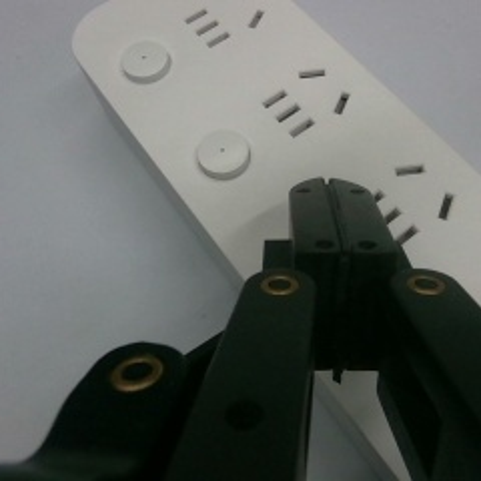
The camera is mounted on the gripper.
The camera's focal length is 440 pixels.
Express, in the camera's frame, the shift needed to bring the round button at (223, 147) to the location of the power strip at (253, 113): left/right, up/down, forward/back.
0.3 inches to the right, then 0.4 inches up, then 0.2 inches forward
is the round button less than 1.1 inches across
yes
